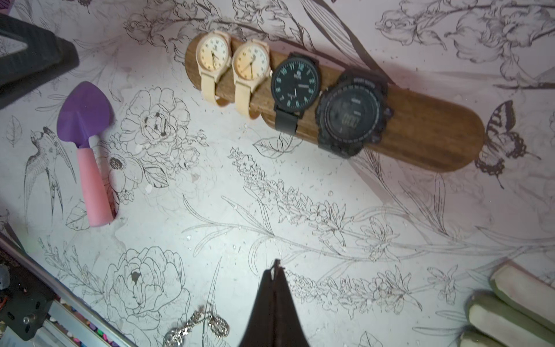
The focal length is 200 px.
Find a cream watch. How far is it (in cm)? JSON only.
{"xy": [251, 57], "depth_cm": 16.4}
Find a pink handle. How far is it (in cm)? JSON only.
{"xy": [99, 211], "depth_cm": 26.4}
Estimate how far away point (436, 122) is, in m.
0.14
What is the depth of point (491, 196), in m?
0.21
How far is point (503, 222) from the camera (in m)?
0.21
